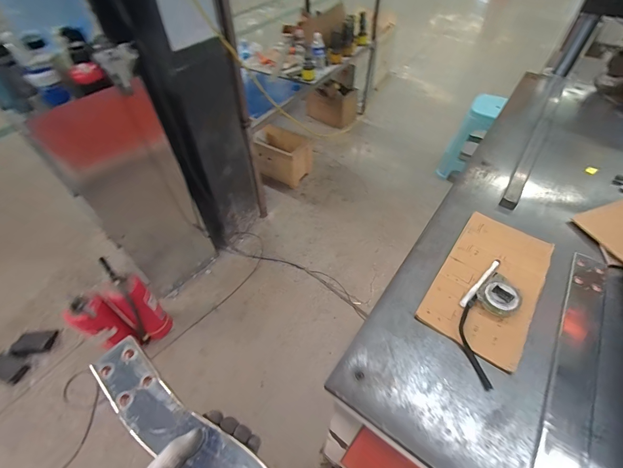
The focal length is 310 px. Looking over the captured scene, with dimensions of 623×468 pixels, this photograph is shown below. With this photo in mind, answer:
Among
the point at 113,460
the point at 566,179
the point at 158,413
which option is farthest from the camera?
the point at 113,460

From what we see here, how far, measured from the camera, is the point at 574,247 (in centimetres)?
67.2

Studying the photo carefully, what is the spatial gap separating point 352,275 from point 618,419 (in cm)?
123.1

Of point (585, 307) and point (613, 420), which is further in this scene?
point (585, 307)

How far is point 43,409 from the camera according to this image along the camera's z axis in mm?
1269

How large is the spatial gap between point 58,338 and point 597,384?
1873 millimetres

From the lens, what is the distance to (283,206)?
1.961 m

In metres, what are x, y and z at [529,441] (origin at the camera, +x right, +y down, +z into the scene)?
(0.309, 0.294, 0.442)

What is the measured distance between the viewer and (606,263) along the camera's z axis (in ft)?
2.106

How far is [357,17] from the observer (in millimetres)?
2257

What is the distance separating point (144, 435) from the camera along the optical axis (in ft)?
1.211

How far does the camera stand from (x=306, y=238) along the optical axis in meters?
1.847

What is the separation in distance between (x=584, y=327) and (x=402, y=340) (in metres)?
0.323

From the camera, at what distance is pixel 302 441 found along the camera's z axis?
45.93 inches

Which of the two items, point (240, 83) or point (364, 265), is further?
point (364, 265)

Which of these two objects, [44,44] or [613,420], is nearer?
[613,420]

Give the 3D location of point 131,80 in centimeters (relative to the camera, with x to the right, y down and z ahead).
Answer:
(-59.3, -50.5, 102.5)

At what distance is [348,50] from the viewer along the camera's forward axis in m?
2.206

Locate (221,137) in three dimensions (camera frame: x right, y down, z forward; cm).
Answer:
(-40.1, -43.0, 138.7)

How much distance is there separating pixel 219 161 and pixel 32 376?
4.048 ft

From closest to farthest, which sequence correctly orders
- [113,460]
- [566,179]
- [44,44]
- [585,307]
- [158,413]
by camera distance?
[158,413] → [585,307] → [566,179] → [44,44] → [113,460]

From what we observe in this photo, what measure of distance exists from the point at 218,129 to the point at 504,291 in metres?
1.227

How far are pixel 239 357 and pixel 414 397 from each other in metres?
1.074
